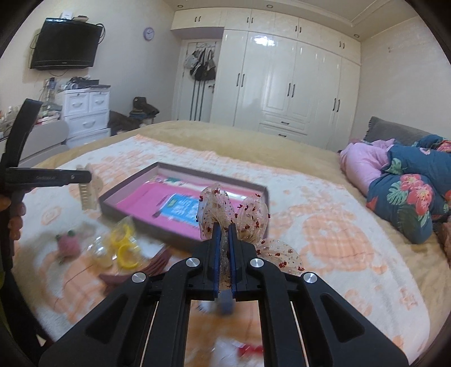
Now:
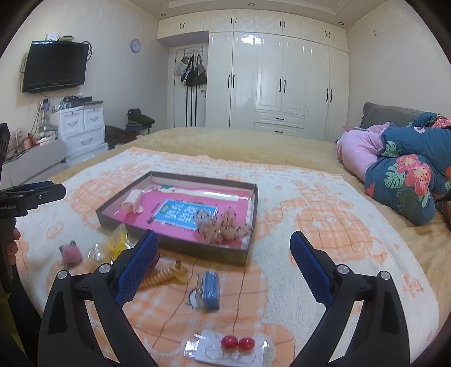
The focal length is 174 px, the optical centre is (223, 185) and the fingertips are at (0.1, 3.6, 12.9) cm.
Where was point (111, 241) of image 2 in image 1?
[114, 234]
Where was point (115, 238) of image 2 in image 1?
[120, 231]
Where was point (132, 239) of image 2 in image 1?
[138, 234]
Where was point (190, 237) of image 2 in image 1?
[199, 236]
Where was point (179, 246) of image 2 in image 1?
[188, 245]
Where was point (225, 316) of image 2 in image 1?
[239, 322]
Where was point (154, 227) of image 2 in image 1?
[160, 222]
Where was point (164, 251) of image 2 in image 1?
[172, 249]
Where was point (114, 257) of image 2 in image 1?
[118, 252]
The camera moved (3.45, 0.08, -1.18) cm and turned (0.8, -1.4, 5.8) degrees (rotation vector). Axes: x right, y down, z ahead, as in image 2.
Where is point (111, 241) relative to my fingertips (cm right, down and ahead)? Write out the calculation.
Match in image 1: (114, 234)
Lens distortion: too large to triangulate
Depth by eye ~ 23.0 cm
Right of the camera ~ -18.4 cm
Down from the camera ~ 9.1 cm
From the fingertips = (right, down, depth) - fingertips = (-18.4, 9.1, 23.0) - (0.1, 3.6, 12.9) = (-18.5, 5.5, 10.1) cm
Between the fingers? no
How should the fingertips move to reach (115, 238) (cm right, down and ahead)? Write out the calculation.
Match in image 1: (120, 231)
Lens distortion: too large to triangulate
Depth by eye ~ 23.1 cm
Right of the camera ~ -17.4 cm
Down from the camera ~ 8.5 cm
From the fingertips = (right, down, depth) - fingertips = (-17.4, 8.5, 23.1) - (0.1, 3.6, 12.9) = (-17.5, 4.9, 10.2) cm
Between the fingers? no
